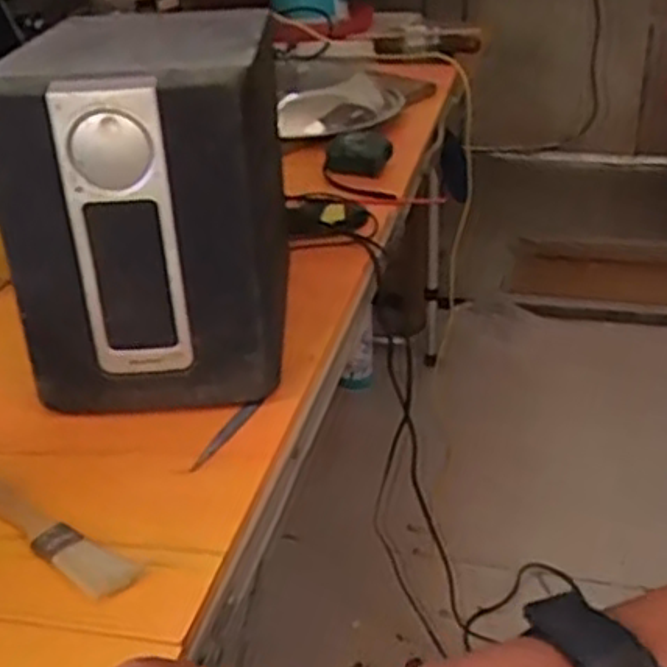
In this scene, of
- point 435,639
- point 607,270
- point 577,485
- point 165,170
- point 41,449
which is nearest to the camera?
point 165,170

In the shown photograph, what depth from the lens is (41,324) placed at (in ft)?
1.932

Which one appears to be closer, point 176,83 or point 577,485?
point 176,83

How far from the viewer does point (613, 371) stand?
1.674 m

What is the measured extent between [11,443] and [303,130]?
2.292 feet

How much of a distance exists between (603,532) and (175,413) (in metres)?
1.208

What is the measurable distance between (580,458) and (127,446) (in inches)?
47.60

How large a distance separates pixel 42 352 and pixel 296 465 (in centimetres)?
18.9

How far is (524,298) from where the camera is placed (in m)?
1.824

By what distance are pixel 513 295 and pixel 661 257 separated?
336mm

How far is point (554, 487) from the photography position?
163.7cm

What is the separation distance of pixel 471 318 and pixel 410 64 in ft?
1.650

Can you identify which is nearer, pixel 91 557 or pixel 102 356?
pixel 91 557

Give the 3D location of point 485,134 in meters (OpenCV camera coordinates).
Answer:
(0.390, -0.510, 2.334)

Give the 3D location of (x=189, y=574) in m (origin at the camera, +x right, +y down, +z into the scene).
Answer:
(-0.074, 0.123, 0.471)

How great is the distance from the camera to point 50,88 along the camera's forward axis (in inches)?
20.37

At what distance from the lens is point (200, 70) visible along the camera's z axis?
0.517 m

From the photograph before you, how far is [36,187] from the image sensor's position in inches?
21.34

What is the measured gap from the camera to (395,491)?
1.312m

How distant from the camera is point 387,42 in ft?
5.229

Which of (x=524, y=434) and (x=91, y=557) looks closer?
(x=91, y=557)

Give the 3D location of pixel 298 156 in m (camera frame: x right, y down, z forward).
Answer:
(-0.040, -0.204, 1.050)

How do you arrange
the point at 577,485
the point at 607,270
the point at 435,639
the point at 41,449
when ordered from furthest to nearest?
1. the point at 607,270
2. the point at 577,485
3. the point at 435,639
4. the point at 41,449
